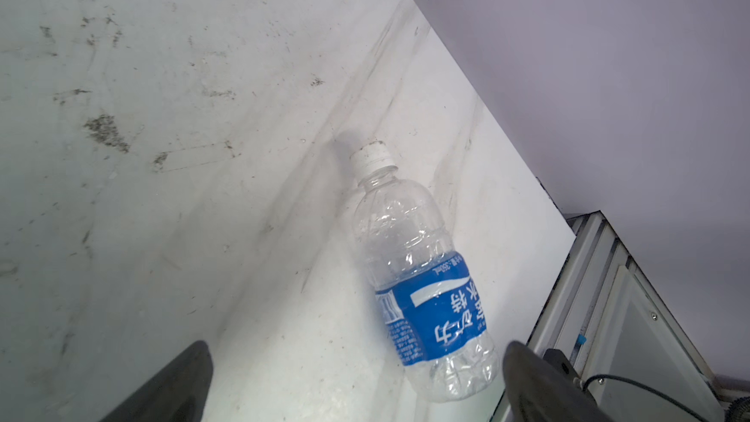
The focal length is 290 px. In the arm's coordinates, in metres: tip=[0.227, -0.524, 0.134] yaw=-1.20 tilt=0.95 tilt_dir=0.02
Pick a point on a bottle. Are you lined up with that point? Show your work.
Bottle: at (419, 280)
Spot straight below the gripper: (282, 345)
Offset right in the picture ~ 0.070 m
Offset up in the picture ~ 0.034 m
Picture right, in the arm's axes = (cos(yaw), sin(yaw)) = (cos(-1.20), sin(-1.20)) = (0.362, -0.932)
Picture up, in the arm's axes = (-sin(yaw), cos(yaw)) = (0.932, 0.362)
Move = offset right * picture right + offset up * picture up = 0.070 * (0.362, -0.932) + 0.034 * (0.932, 0.362) = (0.057, -0.053) m
Goal = tip + move = (0.227, -0.524) + (0.057, -0.053) = (0.284, -0.577) m
Length of the move = sqrt(0.057**2 + (-0.053)**2) = 0.078 m
Lined up (within 0.02 m)? 0.078 >= 0.02, so no
